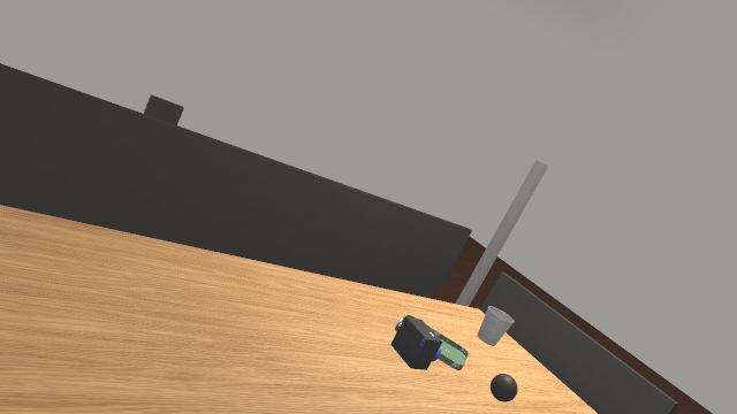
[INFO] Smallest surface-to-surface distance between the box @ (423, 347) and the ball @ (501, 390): 14.3 cm
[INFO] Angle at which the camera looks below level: 11 degrees
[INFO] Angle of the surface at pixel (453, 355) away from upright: 86 degrees
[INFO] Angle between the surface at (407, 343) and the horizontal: 90 degrees
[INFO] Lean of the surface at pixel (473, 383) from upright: 90 degrees
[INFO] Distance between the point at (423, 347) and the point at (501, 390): 19.6 cm
